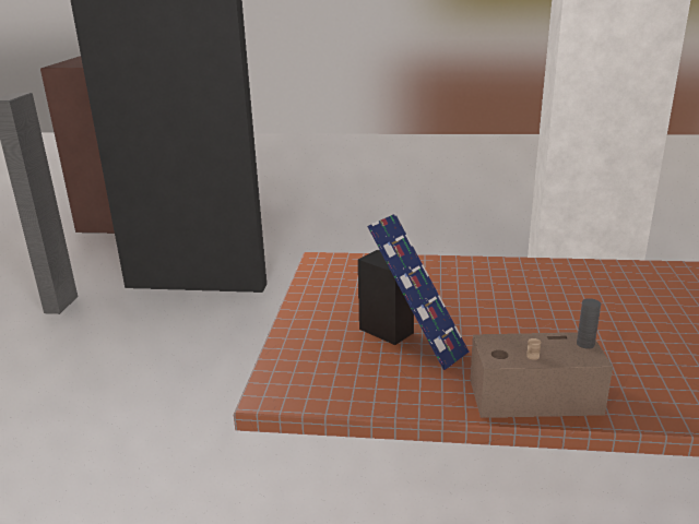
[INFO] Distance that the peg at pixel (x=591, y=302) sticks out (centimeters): 6.1 centimeters
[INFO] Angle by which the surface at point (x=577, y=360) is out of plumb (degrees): 90 degrees
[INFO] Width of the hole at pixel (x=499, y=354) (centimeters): 2.2 centimeters
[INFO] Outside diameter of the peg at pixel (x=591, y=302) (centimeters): 2.3 centimeters
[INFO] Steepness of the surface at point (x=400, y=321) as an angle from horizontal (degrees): 90 degrees
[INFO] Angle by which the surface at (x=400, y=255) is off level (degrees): 53 degrees
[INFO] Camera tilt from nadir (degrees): 65 degrees
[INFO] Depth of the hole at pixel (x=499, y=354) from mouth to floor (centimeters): 1.1 centimeters
